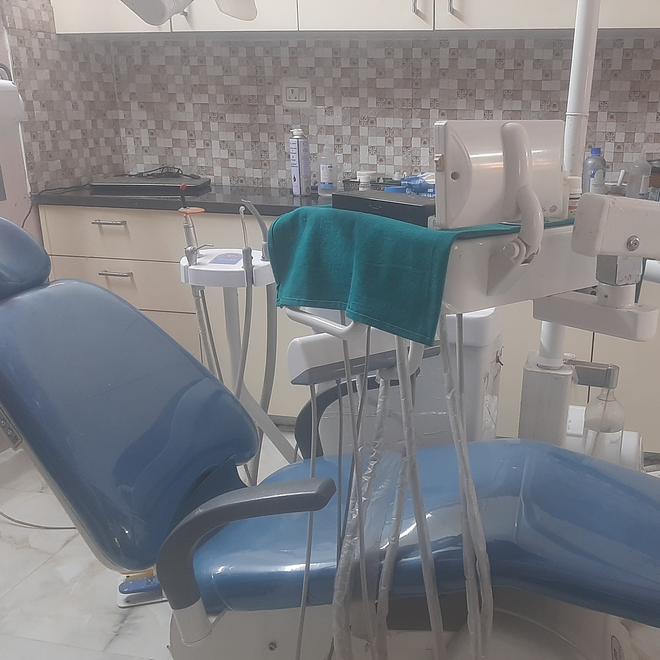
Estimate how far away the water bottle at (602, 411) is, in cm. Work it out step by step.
Endpoints: (611, 365), (599, 458)
Real size ≈ 21.6 cm
Size in the image = √((611 - 599)² + (458 - 365)²) = 94 px
Focal length ≈ 770 px
Distance from the camera = focal length × real size / size in the image = 770 × 21.6 / 94 = 176.9 cm
